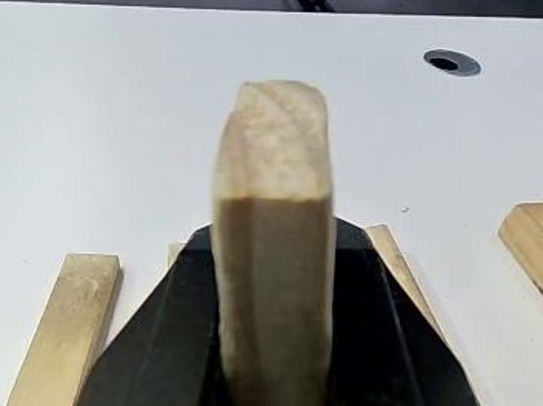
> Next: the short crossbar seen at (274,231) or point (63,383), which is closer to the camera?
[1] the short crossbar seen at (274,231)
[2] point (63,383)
[1] the short crossbar seen at (274,231)
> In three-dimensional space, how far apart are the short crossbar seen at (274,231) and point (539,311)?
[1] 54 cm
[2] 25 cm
[2] 25 cm
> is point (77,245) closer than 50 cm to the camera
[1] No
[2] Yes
[2] Yes
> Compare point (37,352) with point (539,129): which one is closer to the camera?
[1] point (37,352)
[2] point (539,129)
[1] point (37,352)
